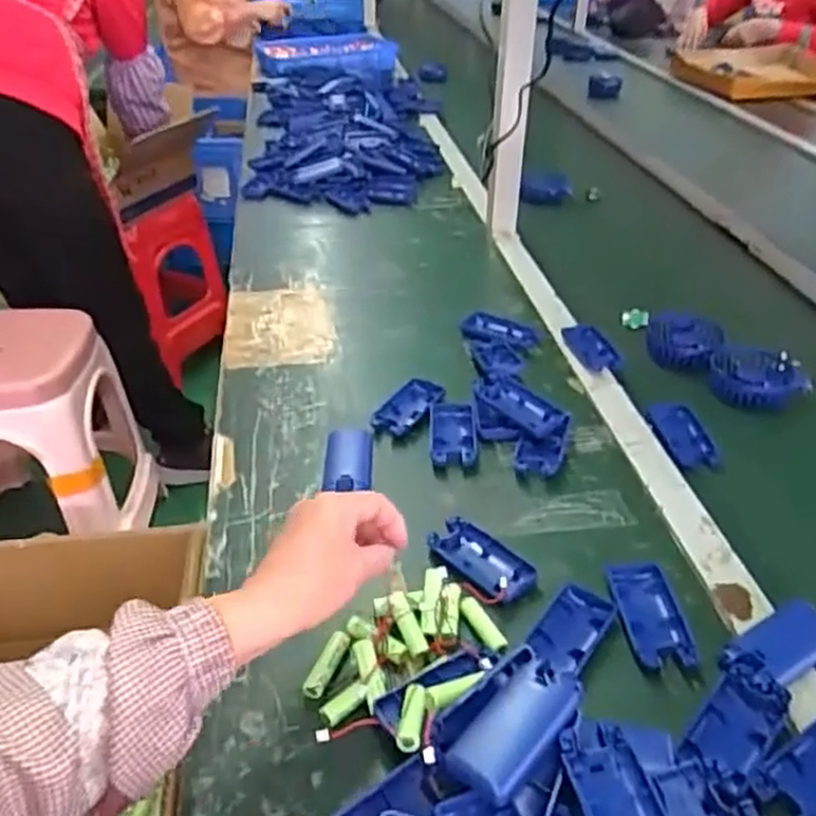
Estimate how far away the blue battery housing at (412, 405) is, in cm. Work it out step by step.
Opposite edges: (377, 435), (433, 382)
Real size ≈ 7.8 cm
Size in pixels = √((433 - 377)² + (435 - 382)²) = 77 px
Focal length ≈ 760 px
Depth = focal length · real size / size in pixels = 760 · 7.8 / 77 = 77.0 cm
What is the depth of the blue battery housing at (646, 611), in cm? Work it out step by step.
Opposite edges: (643, 562), (684, 671)
Real size ≈ 8.6 cm
Size in pixels = √((684 - 643)² + (671 - 562)²) = 116 px
Depth = focal length · real size / size in pixels = 760 · 8.6 / 116 = 56.3 cm
